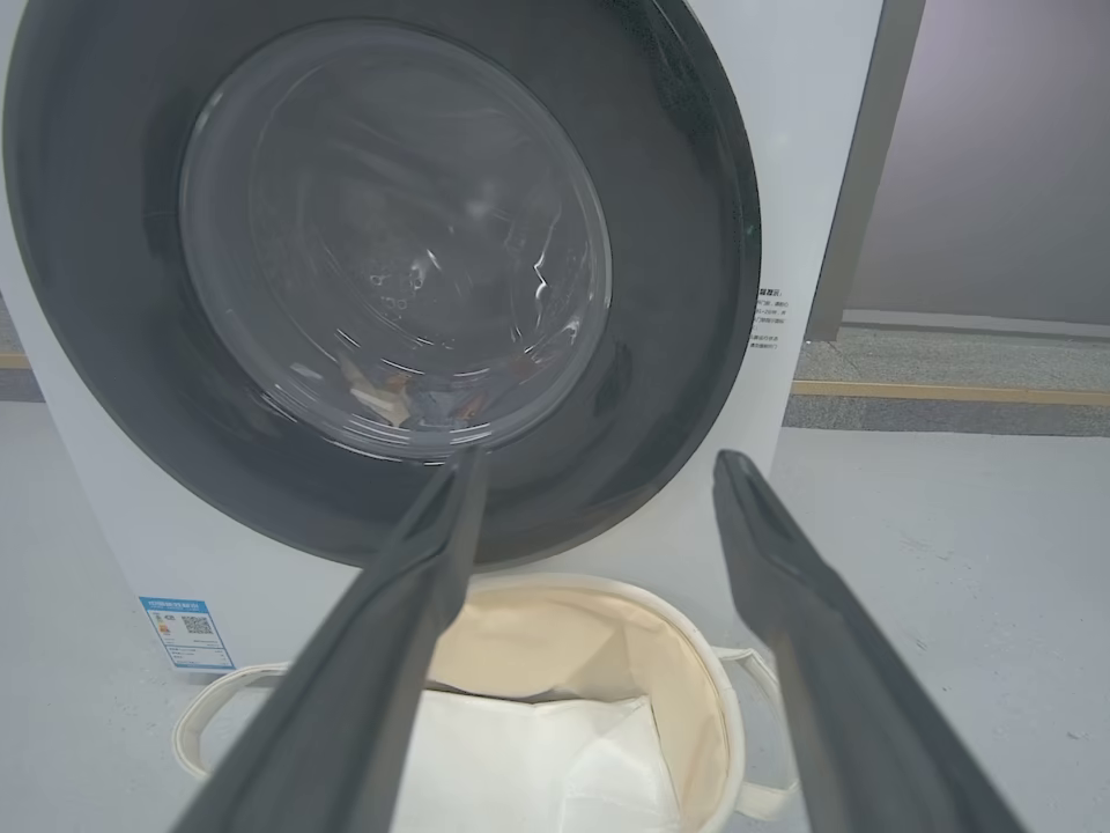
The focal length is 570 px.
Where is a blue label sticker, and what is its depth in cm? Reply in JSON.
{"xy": [182, 620], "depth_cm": 54.3}
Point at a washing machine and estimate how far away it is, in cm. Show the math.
Position in the image: (392, 229)
Edge pixels: (20, 335), (801, 335)
Size in pixels = 801 - 20 = 781 px
Actual size ~ 58.7 cm
Distance from the camera = focal length * actual size / size in pixels = 570 * 58.7 / 781 = 42.8 cm
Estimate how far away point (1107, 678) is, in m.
0.714
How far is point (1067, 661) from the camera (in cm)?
73.9
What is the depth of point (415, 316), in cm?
47.7
